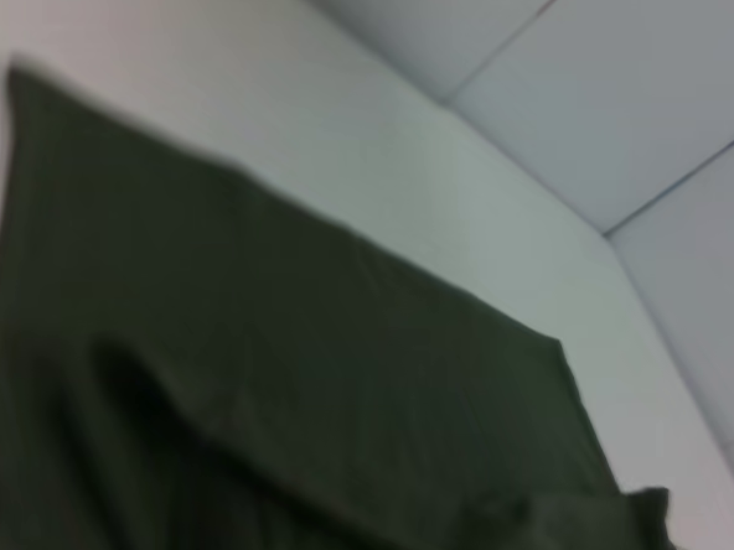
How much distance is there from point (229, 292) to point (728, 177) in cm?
92.7

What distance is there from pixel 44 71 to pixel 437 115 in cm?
57.3

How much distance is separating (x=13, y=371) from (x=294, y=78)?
43.9 cm

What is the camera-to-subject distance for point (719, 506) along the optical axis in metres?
0.81

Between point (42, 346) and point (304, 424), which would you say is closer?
point (42, 346)

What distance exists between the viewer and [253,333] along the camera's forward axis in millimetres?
390

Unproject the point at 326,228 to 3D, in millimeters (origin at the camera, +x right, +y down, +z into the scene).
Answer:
(-28, -32, 517)

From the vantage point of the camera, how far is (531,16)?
2.996 feet

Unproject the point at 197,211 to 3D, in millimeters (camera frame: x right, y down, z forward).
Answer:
(-94, -36, 422)

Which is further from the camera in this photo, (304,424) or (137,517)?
(304,424)

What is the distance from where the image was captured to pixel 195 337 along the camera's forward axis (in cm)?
35.7

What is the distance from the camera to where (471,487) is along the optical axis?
455 millimetres

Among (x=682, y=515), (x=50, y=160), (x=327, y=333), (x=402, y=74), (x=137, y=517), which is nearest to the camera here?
(x=137, y=517)

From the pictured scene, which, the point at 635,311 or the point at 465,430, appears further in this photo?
the point at 635,311

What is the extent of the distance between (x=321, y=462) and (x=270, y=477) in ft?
0.12

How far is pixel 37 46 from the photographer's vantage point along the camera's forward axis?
0.42 meters

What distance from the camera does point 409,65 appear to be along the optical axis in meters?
0.92

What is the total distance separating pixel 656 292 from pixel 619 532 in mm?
612

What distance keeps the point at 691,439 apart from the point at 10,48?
0.80 meters

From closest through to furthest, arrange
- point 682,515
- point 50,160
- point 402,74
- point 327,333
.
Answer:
point 50,160 → point 327,333 → point 682,515 → point 402,74

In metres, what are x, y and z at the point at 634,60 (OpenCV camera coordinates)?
(0.343, -0.277, 0.981)

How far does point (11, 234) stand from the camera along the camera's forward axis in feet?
1.05

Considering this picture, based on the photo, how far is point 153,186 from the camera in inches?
16.02
